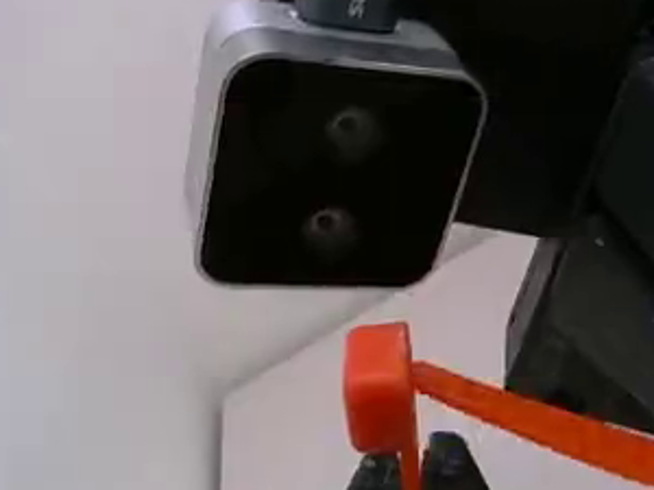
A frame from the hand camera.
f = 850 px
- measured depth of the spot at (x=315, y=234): 5 inches
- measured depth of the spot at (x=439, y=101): 5 inches
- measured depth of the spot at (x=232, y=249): 5 inches
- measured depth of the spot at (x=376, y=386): 3 inches
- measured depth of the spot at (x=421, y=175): 5 inches
